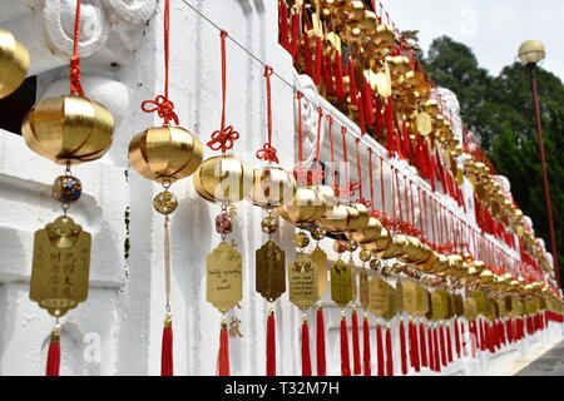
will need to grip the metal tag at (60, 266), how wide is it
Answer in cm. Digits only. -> 4.8
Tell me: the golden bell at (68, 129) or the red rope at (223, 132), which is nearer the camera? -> golden bell
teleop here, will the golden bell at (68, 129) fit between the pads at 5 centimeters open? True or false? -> false
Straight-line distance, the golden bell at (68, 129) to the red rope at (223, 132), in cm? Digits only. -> 25.4
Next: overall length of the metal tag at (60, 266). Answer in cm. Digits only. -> 8.3
